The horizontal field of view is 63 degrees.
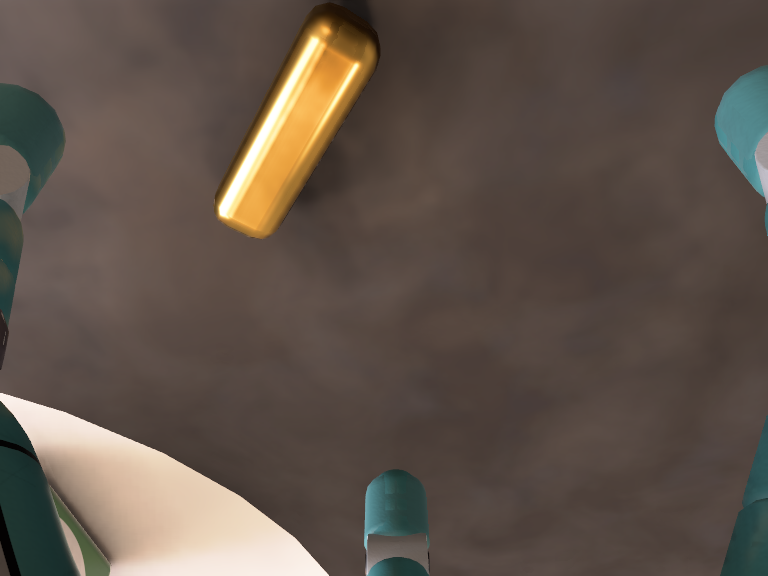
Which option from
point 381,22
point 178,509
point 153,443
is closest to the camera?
point 381,22

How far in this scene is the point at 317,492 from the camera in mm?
256

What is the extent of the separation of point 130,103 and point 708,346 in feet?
0.622

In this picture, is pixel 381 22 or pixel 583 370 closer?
pixel 381 22

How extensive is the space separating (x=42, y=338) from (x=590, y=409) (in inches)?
7.44

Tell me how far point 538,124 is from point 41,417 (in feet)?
0.649

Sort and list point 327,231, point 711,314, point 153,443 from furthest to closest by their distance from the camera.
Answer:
1. point 153,443
2. point 711,314
3. point 327,231

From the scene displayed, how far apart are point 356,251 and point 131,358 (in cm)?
8.8

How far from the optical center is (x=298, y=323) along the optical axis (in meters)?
0.199

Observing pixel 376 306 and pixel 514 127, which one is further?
pixel 376 306

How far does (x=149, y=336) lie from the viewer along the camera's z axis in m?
0.202

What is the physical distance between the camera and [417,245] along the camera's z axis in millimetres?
180

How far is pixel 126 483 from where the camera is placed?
25.1cm

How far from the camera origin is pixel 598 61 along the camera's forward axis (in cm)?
14.8

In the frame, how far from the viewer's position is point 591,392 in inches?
8.65

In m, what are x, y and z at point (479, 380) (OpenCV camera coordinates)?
(0.033, 0.032, 0.216)

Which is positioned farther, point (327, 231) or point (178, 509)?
point (178, 509)

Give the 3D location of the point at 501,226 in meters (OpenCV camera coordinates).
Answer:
(0.033, -0.017, 0.177)

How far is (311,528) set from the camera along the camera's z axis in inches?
10.74

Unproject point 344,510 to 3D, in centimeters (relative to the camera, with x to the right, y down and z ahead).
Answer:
(-1.7, 9.4, 26.4)

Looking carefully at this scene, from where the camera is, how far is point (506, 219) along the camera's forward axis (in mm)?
175

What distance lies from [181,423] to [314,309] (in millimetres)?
76

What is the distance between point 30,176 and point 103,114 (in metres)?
0.076
